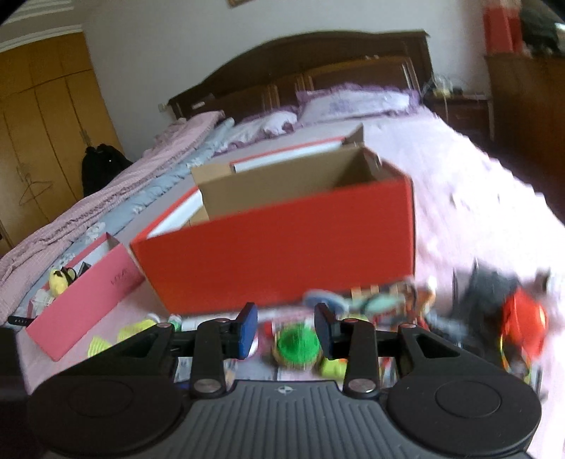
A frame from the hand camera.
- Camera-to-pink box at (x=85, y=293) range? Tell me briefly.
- 38.4 centimetres from the camera.
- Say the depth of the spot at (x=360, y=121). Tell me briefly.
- 123.2 centimetres.
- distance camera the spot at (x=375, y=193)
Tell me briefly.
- Roughly 23.7 centimetres.
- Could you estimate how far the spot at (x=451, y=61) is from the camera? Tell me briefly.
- Roughly 123.1 centimetres.
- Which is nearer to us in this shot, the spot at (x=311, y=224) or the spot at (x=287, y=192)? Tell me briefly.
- It looks like the spot at (x=311, y=224) is nearer.
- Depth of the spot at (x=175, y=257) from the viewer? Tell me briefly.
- The depth is 29.2 centimetres.
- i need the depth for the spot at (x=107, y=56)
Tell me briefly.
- The spot at (x=107, y=56) sits about 173.7 centimetres away.
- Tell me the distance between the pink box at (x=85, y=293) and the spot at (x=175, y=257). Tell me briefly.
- That's roughly 27.4 centimetres.
